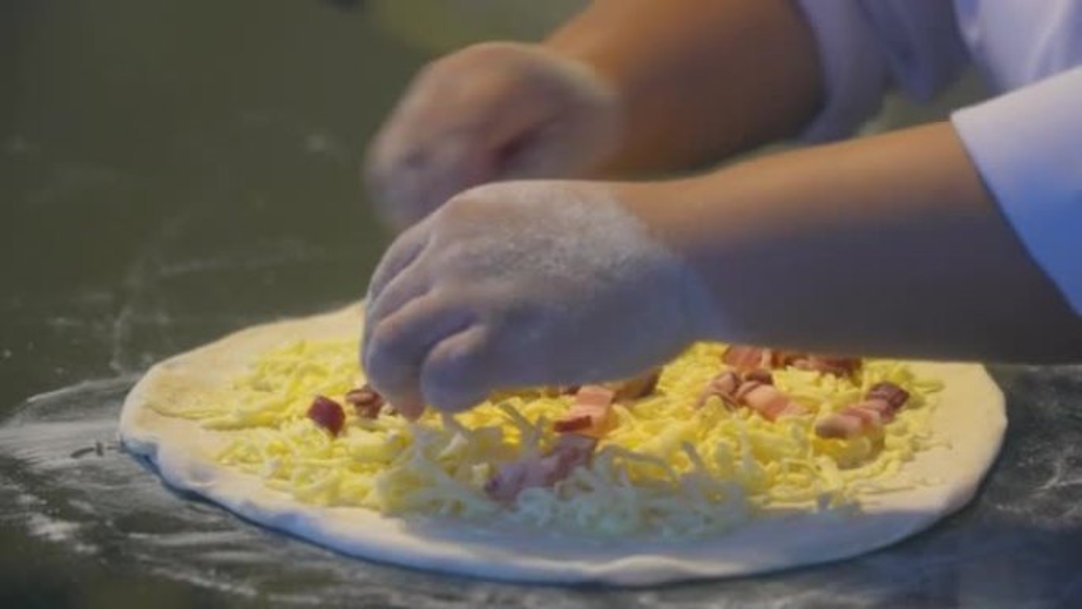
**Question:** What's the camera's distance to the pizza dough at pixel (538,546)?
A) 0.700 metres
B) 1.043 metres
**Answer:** B) 1.043 metres

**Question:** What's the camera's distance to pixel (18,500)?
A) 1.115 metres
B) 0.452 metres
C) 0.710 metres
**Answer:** A) 1.115 metres

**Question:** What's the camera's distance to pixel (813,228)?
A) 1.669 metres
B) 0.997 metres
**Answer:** B) 0.997 metres

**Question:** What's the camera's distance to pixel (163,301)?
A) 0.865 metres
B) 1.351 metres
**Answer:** B) 1.351 metres

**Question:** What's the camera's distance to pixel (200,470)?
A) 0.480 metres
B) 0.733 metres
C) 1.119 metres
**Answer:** C) 1.119 metres

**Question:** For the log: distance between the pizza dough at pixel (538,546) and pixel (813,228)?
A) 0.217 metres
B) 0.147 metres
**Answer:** B) 0.147 metres

